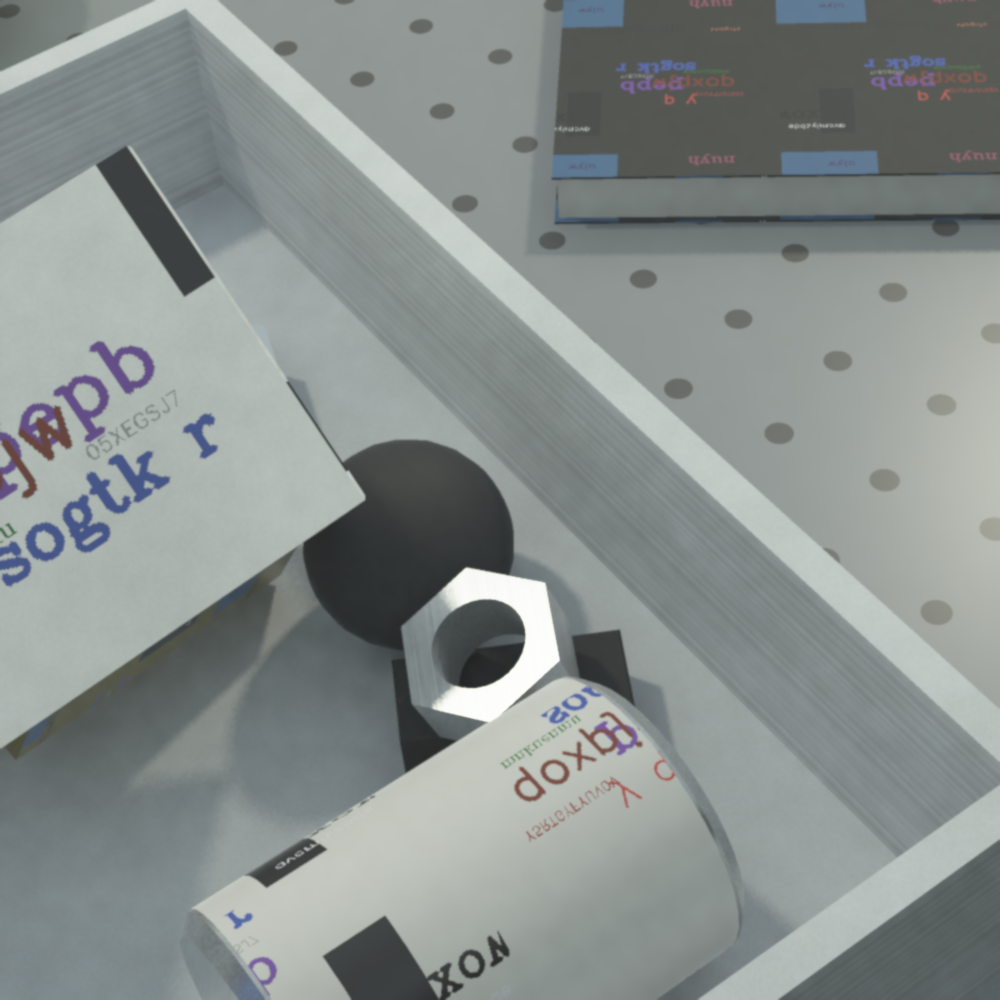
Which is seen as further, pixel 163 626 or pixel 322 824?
pixel 322 824

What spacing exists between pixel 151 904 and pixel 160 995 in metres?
0.026

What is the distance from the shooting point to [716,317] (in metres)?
0.669

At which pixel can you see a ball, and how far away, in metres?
[407, 537], 0.548 metres

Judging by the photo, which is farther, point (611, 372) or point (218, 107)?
point (218, 107)

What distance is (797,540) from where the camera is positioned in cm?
51.2

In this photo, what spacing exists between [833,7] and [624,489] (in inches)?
9.87

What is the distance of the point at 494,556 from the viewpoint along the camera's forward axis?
0.560 m

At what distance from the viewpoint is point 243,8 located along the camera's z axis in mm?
791

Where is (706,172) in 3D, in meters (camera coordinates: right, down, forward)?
(0.066, -0.104, 0.684)

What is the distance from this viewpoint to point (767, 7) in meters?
0.737

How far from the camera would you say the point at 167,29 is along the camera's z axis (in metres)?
0.668

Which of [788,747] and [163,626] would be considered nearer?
[163,626]

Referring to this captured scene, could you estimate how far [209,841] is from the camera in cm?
55.3

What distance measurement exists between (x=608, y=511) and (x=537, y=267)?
0.134 metres

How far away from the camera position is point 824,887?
20.93 inches

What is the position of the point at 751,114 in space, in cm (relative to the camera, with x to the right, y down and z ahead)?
(8.2, -12.6, 70.1)

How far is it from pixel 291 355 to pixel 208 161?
0.087 meters
